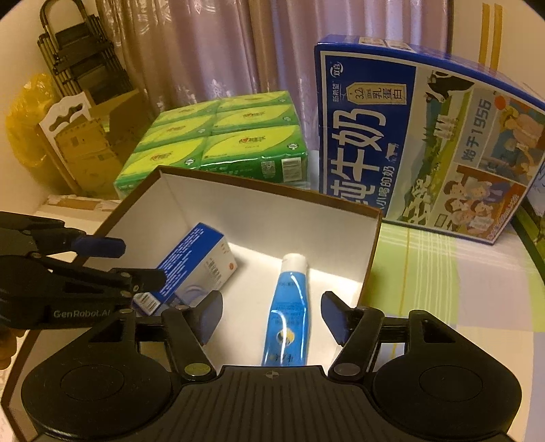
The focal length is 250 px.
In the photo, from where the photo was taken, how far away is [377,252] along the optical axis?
0.304m

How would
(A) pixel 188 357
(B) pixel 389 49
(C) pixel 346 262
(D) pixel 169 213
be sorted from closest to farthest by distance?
(A) pixel 188 357 → (B) pixel 389 49 → (C) pixel 346 262 → (D) pixel 169 213

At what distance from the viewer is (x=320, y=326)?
0.835ft

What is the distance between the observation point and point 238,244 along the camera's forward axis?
1.087ft

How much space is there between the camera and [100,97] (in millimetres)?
1146

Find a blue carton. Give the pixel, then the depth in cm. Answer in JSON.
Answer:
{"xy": [194, 262], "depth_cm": 24.3}

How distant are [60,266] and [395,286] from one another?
1.029ft

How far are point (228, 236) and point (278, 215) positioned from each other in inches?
3.94

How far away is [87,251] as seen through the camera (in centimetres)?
17.6

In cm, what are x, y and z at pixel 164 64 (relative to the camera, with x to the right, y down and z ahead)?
(-62.9, -99.6, 114.4)

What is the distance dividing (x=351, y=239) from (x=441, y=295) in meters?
0.149

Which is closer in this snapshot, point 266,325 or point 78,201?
point 266,325

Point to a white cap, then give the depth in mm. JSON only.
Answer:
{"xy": [294, 263], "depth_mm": 276}

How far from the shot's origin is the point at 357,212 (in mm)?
203

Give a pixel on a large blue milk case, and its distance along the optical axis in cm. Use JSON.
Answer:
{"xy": [419, 146], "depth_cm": 22.7}

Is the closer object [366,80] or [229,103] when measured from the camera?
[366,80]

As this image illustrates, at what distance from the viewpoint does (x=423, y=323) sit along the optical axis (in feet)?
0.247

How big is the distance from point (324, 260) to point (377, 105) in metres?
0.173

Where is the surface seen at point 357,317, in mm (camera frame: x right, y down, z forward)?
(35, 34, 97)

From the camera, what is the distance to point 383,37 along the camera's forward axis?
0.763m
